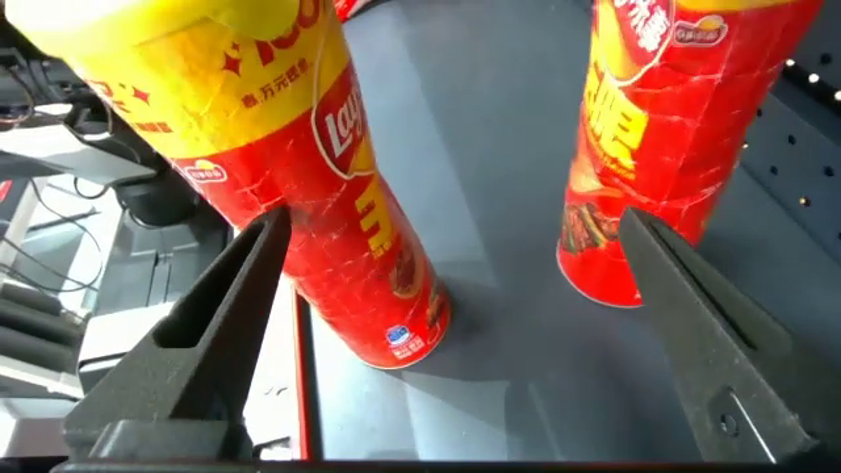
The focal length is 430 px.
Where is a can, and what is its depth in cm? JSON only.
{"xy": [224, 74], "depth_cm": 9.6}
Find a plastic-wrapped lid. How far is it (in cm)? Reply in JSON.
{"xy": [80, 26], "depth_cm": 8.5}
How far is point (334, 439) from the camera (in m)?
0.221
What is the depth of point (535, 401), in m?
0.203
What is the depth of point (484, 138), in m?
0.329
